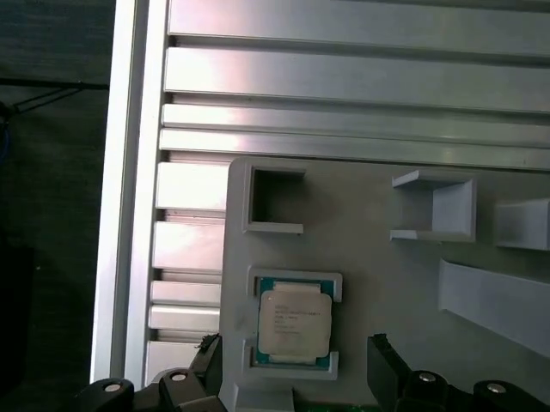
Query: Which is nearer to us in this shot, the cpu at (295, 323) or the point at (48, 395)?
Result: the cpu at (295, 323)
Query: I need to know which is nearer the camera, the point at (34, 271) or the point at (306, 378).
Result: the point at (306, 378)
Query: Now find how far the cpu at (295, 323) is from the point at (48, 395). In cm, please. Roughly is fine.
Result: 120 cm
Query: Could you check which is nearer to the camera, the point at (253, 94) or the point at (39, 219)?
Result: the point at (253, 94)
Query: Checking: how far is the point at (253, 94) from the point at (306, 378) in cm? Roughly is fine.
Result: 19 cm
